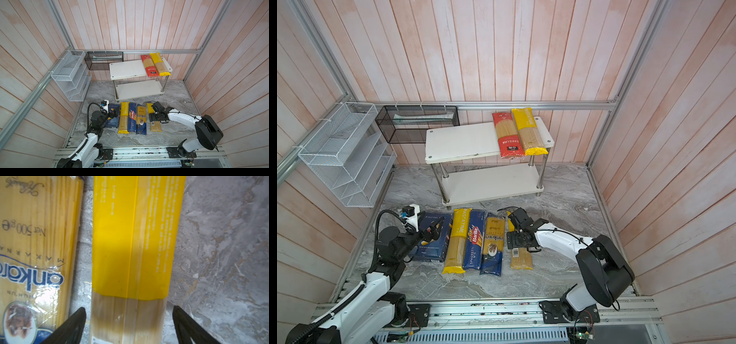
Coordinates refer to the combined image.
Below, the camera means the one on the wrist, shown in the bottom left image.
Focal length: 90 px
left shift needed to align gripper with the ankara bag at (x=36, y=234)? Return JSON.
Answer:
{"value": true}
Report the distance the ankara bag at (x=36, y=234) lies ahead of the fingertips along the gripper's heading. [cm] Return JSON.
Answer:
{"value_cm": 3.2}
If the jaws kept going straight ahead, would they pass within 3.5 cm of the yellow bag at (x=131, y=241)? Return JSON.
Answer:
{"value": false}
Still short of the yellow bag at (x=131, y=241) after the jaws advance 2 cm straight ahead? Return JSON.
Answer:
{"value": false}
